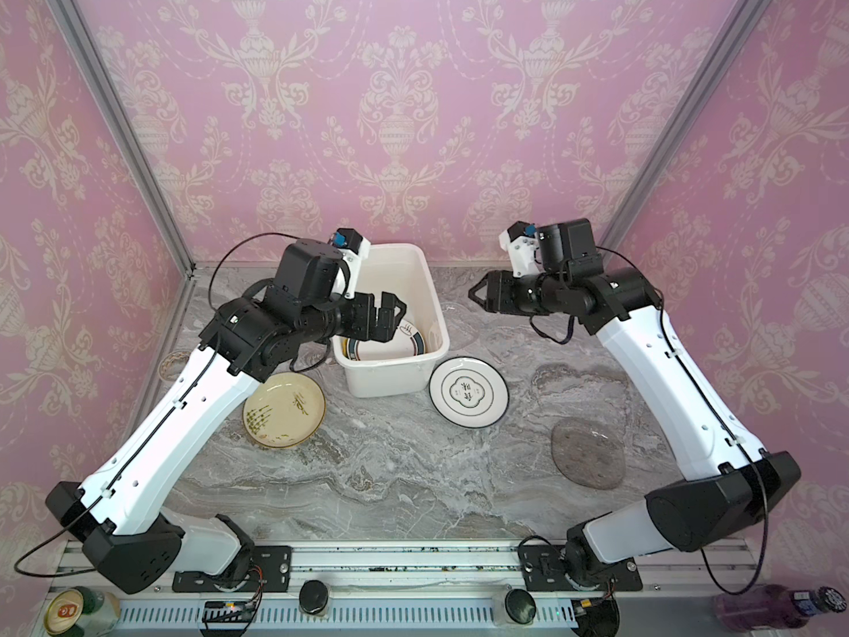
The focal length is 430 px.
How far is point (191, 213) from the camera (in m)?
1.142
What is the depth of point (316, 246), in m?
0.494
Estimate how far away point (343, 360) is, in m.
0.827
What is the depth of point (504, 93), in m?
0.897
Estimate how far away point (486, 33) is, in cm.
80.8
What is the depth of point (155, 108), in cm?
92.1
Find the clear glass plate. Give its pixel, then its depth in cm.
(588, 452), 89.0 cm
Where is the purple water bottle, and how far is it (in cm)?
(737, 609), 67.9 cm
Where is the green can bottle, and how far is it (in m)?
(80, 610), 0.625 m
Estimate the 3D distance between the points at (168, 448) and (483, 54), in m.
0.864
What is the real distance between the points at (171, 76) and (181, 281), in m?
0.585
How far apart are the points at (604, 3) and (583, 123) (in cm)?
23.1
